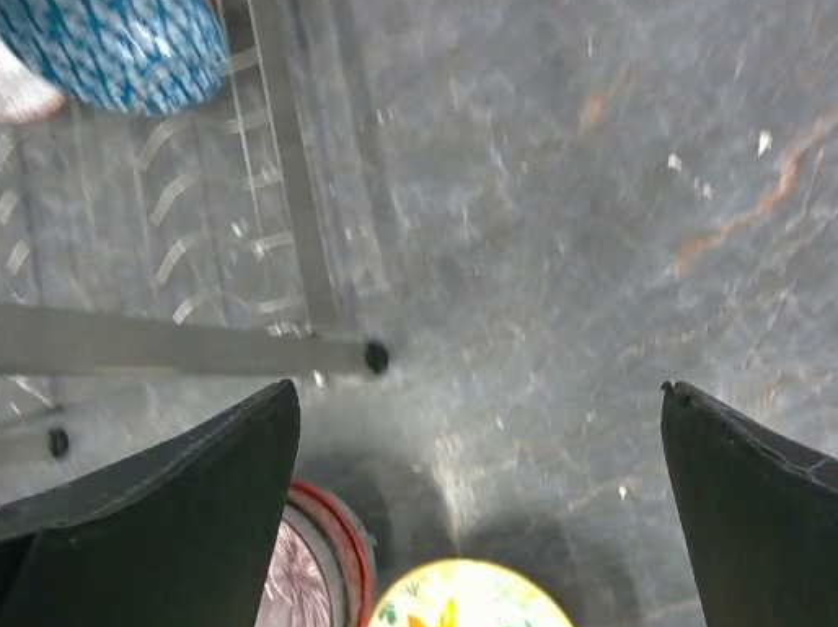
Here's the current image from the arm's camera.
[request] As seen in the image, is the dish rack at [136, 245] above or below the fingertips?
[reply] above
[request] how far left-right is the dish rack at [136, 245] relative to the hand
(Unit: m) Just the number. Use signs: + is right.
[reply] -0.248
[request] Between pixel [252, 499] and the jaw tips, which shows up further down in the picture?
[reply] pixel [252, 499]
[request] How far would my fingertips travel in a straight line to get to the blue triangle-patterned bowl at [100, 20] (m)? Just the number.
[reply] 0.351
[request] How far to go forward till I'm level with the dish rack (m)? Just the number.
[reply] 0.254
